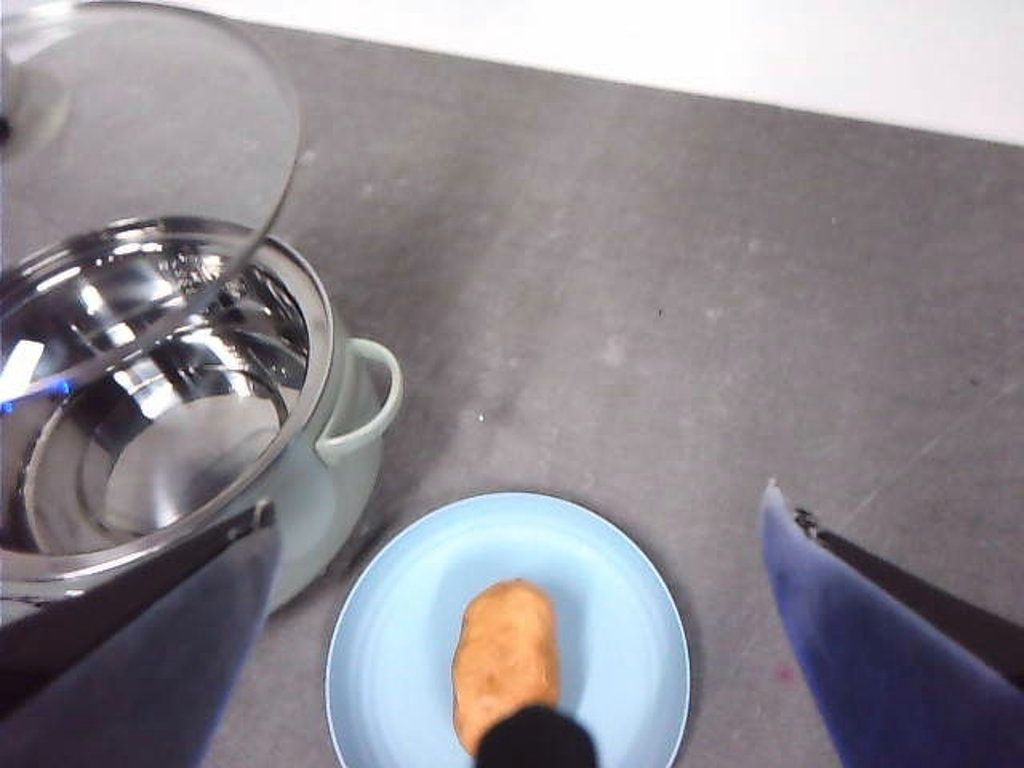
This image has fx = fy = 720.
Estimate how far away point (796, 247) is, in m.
0.60
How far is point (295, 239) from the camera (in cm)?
63.3
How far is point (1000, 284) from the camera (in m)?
0.57
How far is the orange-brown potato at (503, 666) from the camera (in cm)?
37.4
